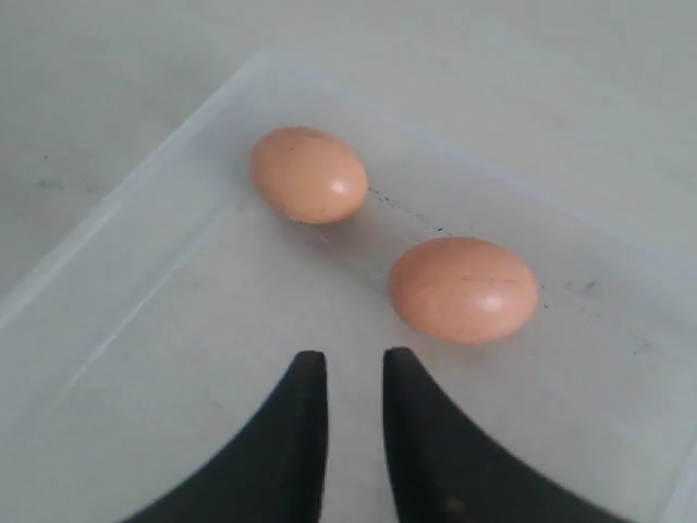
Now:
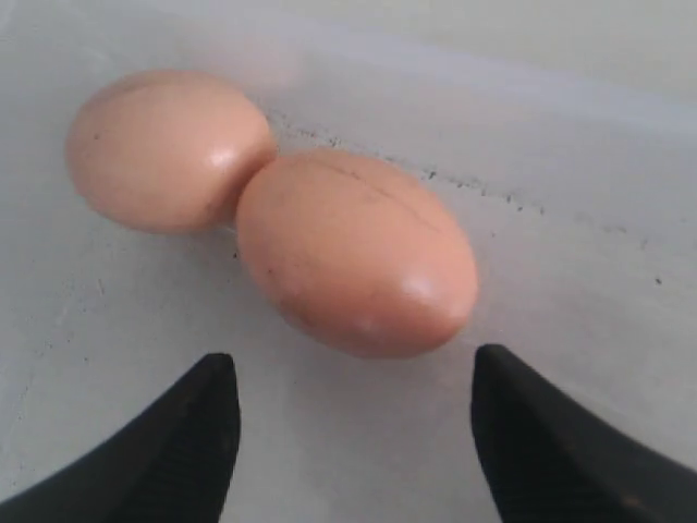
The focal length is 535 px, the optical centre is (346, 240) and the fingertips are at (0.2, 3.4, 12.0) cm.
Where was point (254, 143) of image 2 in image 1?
[362, 192]
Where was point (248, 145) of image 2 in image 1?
[360, 193]
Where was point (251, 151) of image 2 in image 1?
[360, 197]
